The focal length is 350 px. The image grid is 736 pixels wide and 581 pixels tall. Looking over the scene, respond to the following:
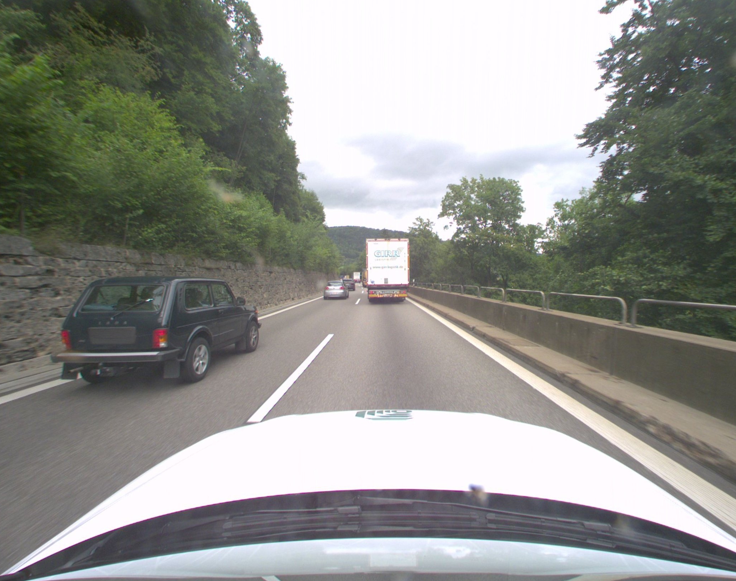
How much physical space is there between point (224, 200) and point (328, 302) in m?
9.85

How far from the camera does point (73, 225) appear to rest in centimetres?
791

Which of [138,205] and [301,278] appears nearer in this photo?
[138,205]

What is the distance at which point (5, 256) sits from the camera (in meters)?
6.14

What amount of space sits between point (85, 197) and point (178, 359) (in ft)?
19.3

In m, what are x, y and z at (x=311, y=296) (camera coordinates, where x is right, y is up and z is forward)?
(-4.94, -0.53, 31.03)

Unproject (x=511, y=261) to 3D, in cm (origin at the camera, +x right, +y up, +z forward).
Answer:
(1200, 242, 2842)

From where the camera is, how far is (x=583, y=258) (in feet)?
50.1

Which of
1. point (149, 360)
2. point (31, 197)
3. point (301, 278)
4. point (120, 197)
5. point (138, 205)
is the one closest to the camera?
point (149, 360)

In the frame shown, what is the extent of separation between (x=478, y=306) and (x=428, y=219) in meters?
42.8

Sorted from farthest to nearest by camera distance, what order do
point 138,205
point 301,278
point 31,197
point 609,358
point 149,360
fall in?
point 301,278 > point 138,205 > point 31,197 > point 609,358 > point 149,360

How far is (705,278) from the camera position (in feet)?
31.9

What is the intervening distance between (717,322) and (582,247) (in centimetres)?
519

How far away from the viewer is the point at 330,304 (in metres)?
21.7

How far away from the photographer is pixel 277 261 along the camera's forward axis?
2345 cm

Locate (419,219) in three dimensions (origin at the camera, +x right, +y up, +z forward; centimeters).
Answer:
(819, 1087, 5338)

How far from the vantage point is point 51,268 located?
6915 mm

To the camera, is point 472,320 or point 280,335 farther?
point 472,320

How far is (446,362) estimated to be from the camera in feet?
20.5

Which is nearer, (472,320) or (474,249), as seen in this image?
(472,320)

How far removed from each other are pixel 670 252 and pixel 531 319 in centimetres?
791

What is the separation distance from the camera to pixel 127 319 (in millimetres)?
4032

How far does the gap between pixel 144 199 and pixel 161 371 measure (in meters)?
7.17
